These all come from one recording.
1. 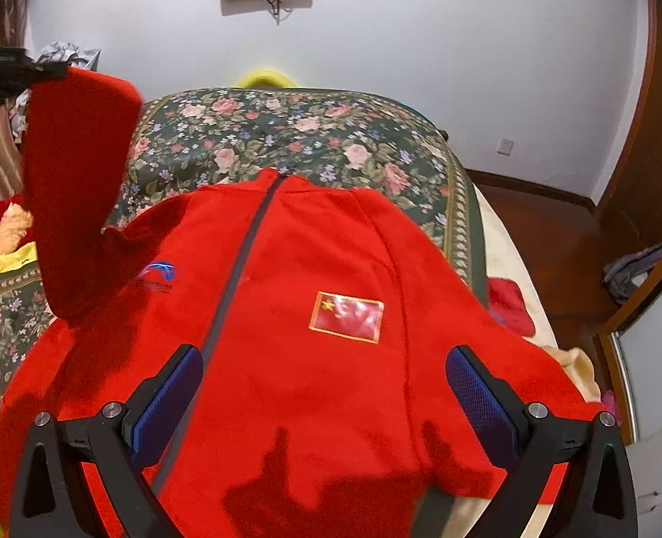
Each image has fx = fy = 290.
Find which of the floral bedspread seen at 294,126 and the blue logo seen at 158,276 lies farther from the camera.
The floral bedspread
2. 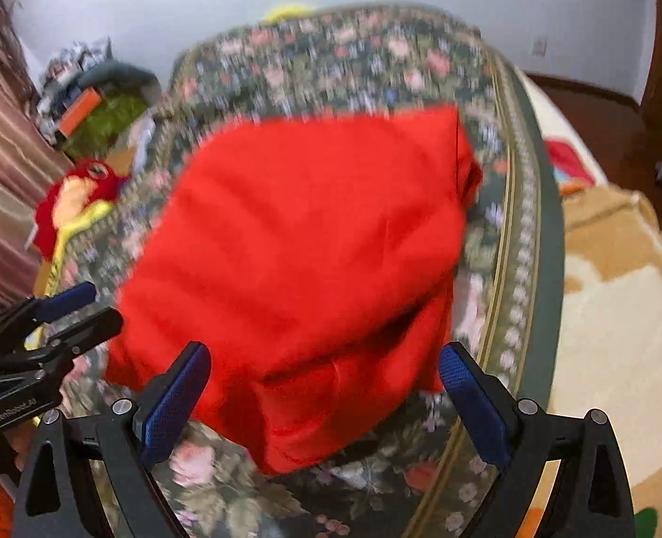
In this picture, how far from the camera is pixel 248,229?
0.163 m
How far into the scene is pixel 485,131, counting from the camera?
0.255 m
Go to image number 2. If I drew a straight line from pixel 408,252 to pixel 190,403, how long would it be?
0.115 m
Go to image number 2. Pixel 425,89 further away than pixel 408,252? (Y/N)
Y
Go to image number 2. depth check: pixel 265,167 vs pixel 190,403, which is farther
Pixel 265,167
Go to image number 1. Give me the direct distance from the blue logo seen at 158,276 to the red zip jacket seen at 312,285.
0.165 m
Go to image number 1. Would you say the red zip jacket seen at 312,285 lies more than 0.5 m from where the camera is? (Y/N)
N
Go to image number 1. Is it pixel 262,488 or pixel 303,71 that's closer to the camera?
Pixel 262,488
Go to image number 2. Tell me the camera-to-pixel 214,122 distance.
0.480 m
